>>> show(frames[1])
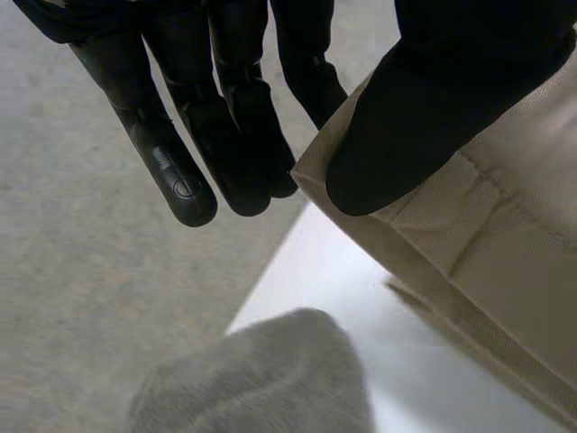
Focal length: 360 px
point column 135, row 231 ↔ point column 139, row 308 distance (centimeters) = 11.8
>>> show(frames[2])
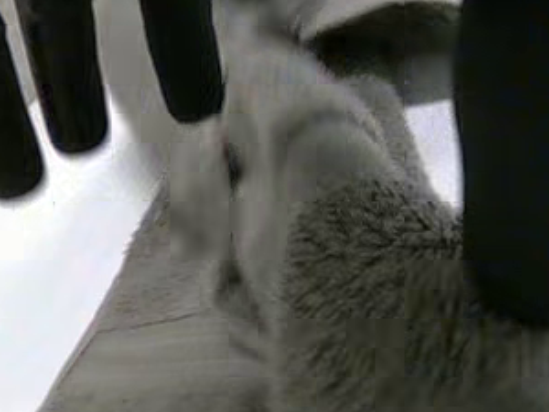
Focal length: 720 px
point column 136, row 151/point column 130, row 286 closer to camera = point column 130, row 286
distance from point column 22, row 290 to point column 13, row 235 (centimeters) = 8.9
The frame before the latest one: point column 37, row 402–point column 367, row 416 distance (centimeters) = 49.8
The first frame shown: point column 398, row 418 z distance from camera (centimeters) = 23.1
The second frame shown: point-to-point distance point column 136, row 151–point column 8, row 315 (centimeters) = 13.5
